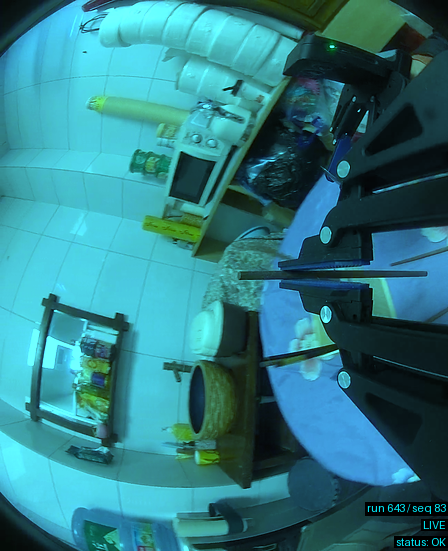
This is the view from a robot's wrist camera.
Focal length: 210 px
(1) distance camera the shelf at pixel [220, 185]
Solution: ~98.6 cm
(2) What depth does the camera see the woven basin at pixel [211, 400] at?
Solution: ~68.2 cm
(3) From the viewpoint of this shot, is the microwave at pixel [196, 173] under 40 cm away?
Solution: no
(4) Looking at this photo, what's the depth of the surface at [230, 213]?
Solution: ~131.9 cm
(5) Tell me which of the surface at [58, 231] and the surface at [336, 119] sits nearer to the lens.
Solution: the surface at [336, 119]
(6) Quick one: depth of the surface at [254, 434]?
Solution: ~63.2 cm
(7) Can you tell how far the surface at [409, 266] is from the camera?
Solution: ~27.4 cm
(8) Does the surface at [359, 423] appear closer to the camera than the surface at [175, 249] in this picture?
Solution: yes
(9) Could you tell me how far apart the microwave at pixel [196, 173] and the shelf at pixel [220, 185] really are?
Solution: ~13.9 cm
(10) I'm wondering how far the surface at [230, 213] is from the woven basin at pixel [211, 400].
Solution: ~107.0 cm
